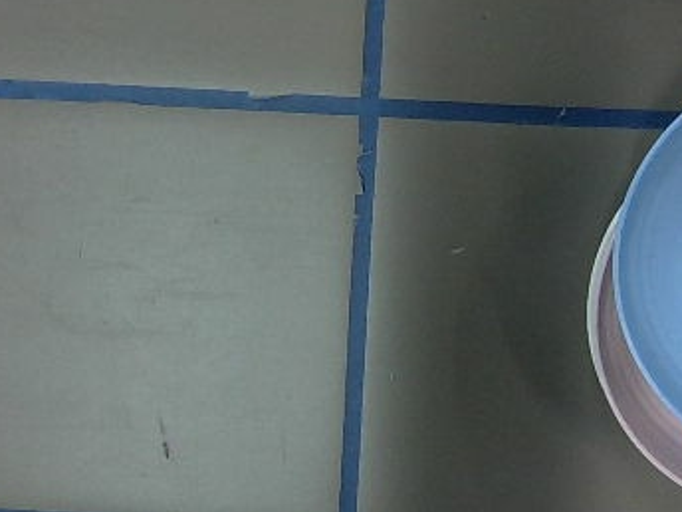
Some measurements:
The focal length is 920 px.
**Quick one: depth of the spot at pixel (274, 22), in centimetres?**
Around 48.1 centimetres.

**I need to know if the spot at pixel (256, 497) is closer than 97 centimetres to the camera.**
yes

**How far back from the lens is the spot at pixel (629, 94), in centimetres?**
Maybe 48.1 centimetres.

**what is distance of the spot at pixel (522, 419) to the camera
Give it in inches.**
About 20.1 inches from the camera.

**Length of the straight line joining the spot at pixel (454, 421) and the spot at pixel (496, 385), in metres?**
Close to 0.031 metres.

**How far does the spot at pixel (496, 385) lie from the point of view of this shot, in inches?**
Roughly 20.0 inches.

